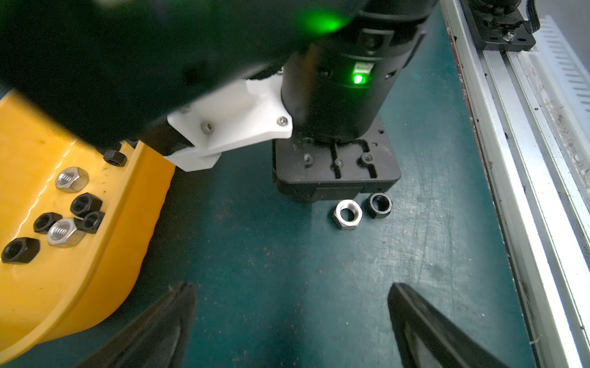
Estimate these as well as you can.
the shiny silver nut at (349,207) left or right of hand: right
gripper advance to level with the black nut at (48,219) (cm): 10.3
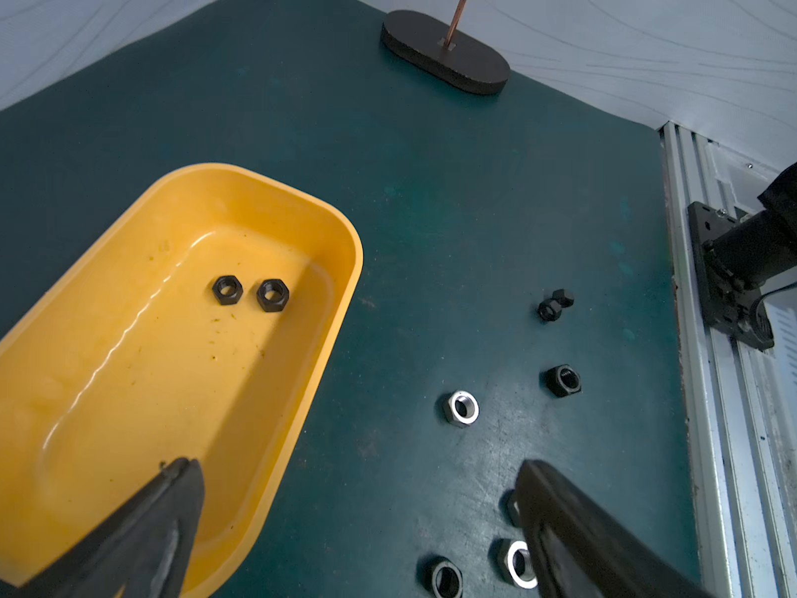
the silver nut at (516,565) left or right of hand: right
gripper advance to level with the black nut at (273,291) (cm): 19.4
